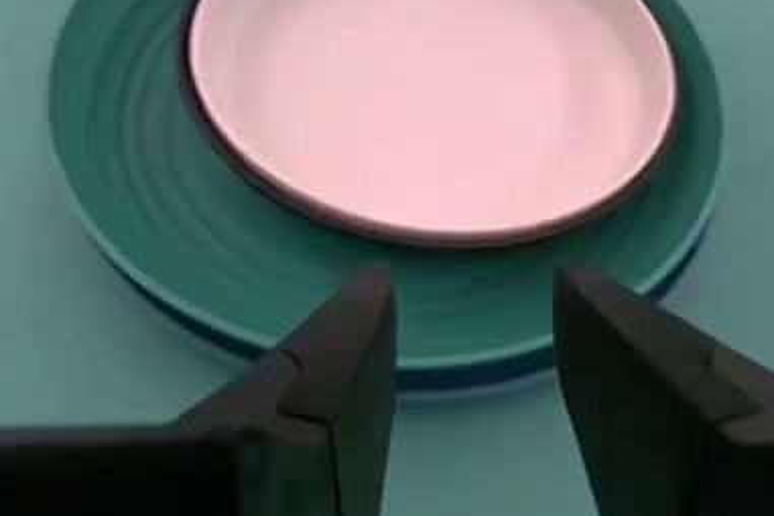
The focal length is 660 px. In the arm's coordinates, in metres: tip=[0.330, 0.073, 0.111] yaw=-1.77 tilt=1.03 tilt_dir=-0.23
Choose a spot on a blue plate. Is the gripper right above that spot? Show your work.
Blue plate: pixel (427, 376)
Spot straight below the gripper: (418, 486)
Offset right in the picture ~ 0.000 m
Offset up in the picture ~ 0.019 m
Picture right, in the arm's axes = (cos(yaw), sin(yaw)) = (cos(-1.77), sin(-1.77)) = (-0.198, -0.980)
Picture up, in the arm's axes = (-sin(yaw), cos(yaw)) = (0.980, -0.198)
Move = offset right * picture right + offset up * picture up = 0.000 * (-0.198, -0.980) + 0.019 * (0.980, -0.198) = (0.019, -0.004) m
New position = tip + move = (0.330, 0.073) + (0.019, -0.004) = (0.349, 0.069) m
Length of the move = sqrt(0.019**2 + (-0.004)**2) = 0.019 m
Lined up (within 0.02 m)? 0.019 < 0.02, so yes
